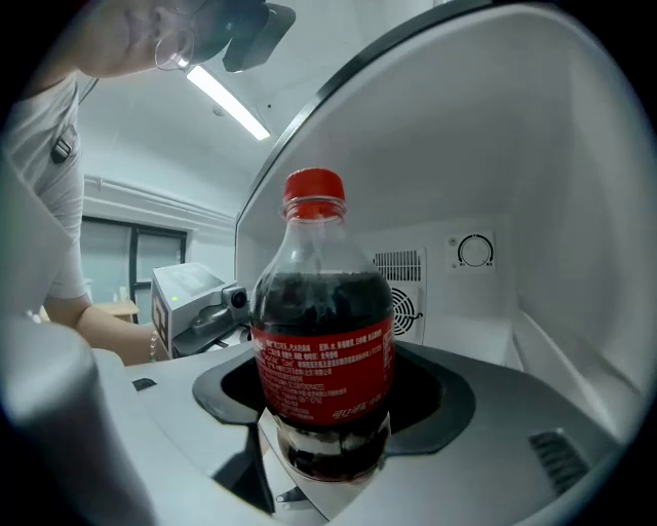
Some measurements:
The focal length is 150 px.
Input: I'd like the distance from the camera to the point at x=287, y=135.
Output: 85 millimeters
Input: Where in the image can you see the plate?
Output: plate not found
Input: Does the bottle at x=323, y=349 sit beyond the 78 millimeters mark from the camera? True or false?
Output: false
